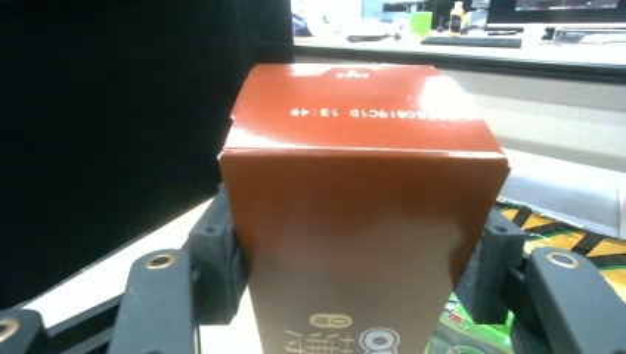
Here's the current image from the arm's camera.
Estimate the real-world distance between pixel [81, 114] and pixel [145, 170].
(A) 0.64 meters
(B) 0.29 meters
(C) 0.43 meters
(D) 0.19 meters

B

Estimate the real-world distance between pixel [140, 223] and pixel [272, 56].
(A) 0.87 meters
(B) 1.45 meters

A

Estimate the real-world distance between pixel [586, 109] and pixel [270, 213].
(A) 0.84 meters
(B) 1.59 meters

B

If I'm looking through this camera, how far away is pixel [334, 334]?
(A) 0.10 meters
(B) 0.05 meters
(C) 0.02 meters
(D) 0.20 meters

A

